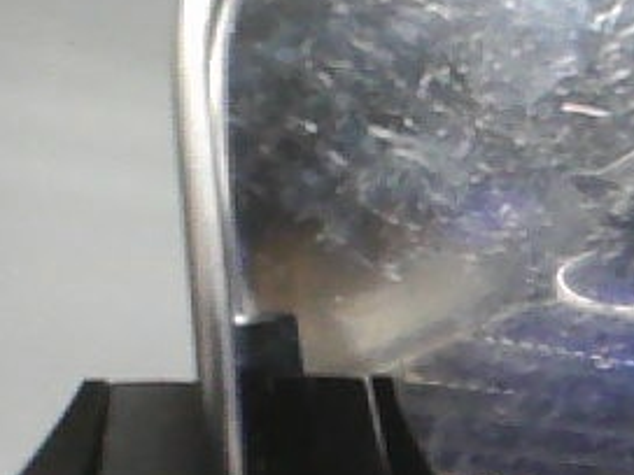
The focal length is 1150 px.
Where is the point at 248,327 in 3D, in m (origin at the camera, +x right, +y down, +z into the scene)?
(-0.008, 0.010, 0.129)

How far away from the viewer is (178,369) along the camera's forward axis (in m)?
1.566

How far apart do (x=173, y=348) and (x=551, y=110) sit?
1.417m

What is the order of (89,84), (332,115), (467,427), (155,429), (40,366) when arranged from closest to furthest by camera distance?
(155,429)
(332,115)
(467,427)
(40,366)
(89,84)

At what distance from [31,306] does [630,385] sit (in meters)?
1.421

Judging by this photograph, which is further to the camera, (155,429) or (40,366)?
(40,366)

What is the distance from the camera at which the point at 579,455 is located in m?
0.197

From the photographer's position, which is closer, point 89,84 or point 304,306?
point 304,306

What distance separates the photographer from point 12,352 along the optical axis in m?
1.479

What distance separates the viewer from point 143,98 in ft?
6.283

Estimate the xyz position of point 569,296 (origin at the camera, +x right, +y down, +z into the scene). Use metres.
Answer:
(0.038, 0.009, 0.182)

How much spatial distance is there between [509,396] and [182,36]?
0.076 meters

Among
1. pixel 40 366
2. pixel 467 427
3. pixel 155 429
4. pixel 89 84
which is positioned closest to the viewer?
pixel 155 429

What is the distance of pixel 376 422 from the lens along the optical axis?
0.105 metres

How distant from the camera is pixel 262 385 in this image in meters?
0.110

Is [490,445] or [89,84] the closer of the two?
[490,445]

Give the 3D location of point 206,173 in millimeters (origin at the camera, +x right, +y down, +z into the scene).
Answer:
(-12, -7, 127)

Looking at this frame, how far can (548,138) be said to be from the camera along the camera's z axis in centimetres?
17.0

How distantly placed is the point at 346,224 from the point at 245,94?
2.3cm

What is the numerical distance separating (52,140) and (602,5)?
1688 millimetres

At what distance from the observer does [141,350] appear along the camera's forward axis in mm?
1537

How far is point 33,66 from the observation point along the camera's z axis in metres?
1.907

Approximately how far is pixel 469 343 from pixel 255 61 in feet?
0.181
